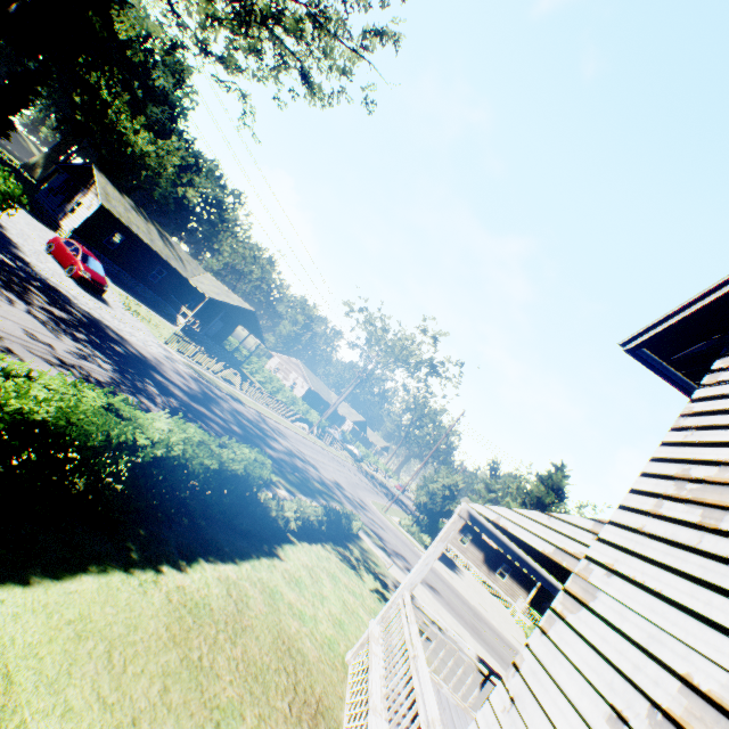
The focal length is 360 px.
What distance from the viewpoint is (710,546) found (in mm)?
3025

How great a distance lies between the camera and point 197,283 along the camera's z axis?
38.7 meters

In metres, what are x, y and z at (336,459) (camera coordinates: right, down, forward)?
(-3.20, 10.91, 41.81)

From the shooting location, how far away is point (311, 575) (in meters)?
10.7

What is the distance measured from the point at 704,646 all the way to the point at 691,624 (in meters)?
0.18

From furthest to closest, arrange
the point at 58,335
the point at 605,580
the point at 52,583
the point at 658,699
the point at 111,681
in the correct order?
the point at 58,335 → the point at 52,583 → the point at 111,681 → the point at 605,580 → the point at 658,699

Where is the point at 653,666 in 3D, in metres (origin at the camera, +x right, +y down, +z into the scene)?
(2.18, 2.28, 2.75)

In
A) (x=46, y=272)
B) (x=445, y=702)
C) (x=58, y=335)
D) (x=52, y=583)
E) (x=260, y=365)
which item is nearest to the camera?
(x=52, y=583)

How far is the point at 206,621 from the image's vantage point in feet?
20.2

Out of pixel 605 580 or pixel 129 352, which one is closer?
pixel 605 580

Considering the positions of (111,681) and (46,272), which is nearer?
(111,681)

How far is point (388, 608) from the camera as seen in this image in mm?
8391

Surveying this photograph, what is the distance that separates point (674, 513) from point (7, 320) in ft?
48.9

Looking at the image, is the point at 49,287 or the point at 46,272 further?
the point at 46,272

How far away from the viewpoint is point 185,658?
523 centimetres

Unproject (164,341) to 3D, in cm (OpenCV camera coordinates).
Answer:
(-1316, -154, 2400)

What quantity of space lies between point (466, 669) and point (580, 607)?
13440mm

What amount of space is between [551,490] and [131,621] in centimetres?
5902

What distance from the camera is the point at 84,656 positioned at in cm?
428

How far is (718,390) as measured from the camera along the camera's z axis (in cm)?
423

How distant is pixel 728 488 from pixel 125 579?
25.2ft

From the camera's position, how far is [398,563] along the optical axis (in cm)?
1994

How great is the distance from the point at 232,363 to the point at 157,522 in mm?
40234
